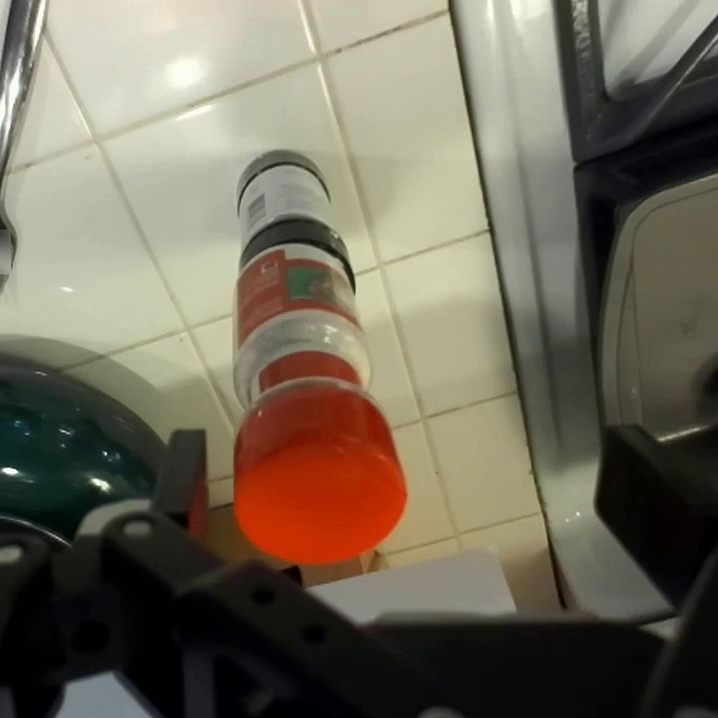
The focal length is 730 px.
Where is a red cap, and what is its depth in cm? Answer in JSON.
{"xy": [320, 487], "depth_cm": 18.5}
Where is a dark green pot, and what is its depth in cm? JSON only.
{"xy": [1, 442], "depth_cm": 35.7}
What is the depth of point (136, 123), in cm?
34.0
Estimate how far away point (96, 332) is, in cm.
40.3
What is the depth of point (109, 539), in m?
0.111
